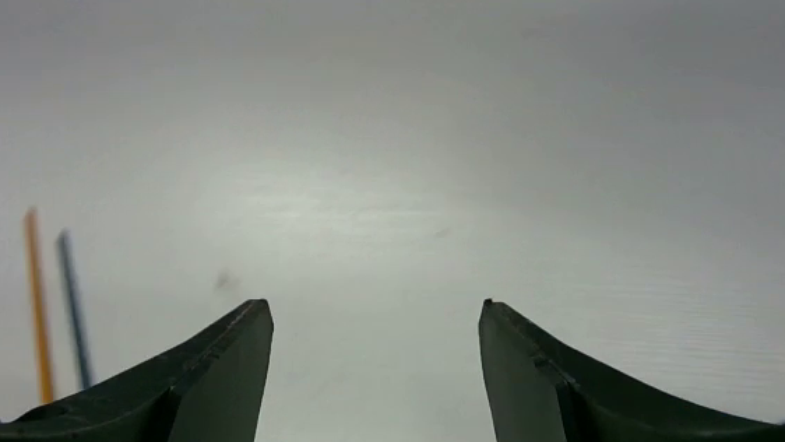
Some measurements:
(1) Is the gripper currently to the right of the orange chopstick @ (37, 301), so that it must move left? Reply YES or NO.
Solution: YES
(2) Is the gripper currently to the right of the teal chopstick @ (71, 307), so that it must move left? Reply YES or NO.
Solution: YES
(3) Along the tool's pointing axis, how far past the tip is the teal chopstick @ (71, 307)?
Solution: Approx. 12.4 cm
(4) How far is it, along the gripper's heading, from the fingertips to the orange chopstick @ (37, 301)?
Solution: Approx. 13.0 cm
